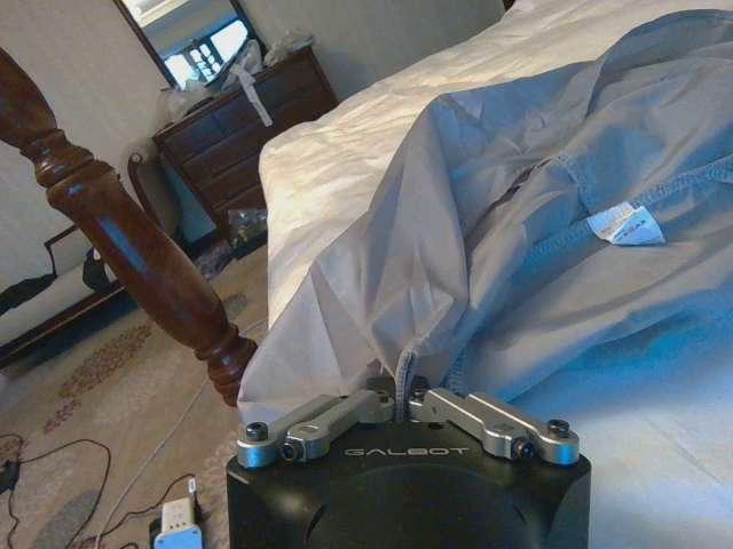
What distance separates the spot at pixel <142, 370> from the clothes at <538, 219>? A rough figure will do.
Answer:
8 feet
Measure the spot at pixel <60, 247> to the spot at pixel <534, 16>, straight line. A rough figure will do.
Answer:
11 feet
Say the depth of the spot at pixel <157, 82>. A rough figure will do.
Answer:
10 feet
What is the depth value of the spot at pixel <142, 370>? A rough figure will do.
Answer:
7 feet
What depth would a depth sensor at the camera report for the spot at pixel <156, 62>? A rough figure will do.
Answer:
10 feet
